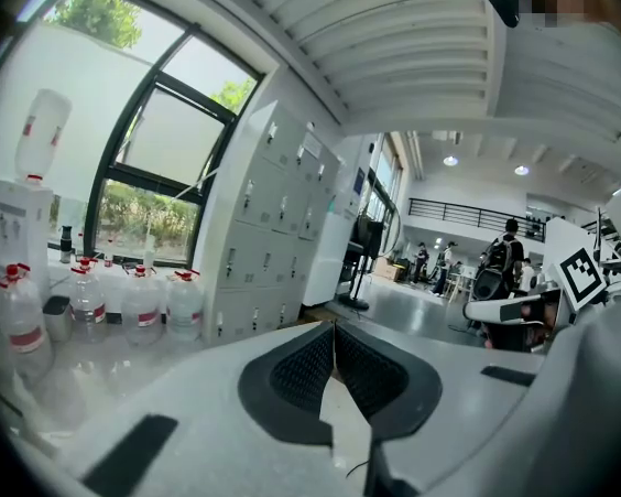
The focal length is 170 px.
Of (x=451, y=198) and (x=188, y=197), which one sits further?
(x=451, y=198)

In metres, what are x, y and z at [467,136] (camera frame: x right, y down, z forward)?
(4.570, -3.311, 3.040)

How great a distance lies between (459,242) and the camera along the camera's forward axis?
4.814 metres

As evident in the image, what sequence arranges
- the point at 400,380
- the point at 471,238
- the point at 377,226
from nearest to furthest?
the point at 400,380 → the point at 377,226 → the point at 471,238

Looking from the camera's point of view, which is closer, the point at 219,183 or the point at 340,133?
the point at 219,183

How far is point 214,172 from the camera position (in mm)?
1183

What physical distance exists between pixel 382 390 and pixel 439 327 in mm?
2565

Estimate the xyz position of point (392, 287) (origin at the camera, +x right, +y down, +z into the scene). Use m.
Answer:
(2.046, 0.997, 3.853)

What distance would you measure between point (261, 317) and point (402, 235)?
6.068 metres

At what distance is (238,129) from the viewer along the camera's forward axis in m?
1.337

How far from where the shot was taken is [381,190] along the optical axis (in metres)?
4.228

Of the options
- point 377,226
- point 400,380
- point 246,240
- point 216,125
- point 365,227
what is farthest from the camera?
point 365,227

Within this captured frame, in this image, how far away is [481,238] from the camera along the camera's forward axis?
4247mm

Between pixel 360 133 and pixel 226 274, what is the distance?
2436 millimetres

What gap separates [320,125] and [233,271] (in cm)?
199.7

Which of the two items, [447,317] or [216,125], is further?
[447,317]

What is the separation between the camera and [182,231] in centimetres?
137.4

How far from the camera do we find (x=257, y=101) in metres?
1.222

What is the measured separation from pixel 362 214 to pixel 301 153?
7.717ft

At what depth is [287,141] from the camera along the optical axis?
1108mm

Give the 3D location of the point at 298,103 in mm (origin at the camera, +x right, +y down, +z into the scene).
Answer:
(-167, -1633, 1505)

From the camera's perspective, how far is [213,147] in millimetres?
1329

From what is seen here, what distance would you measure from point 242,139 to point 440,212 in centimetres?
696.6
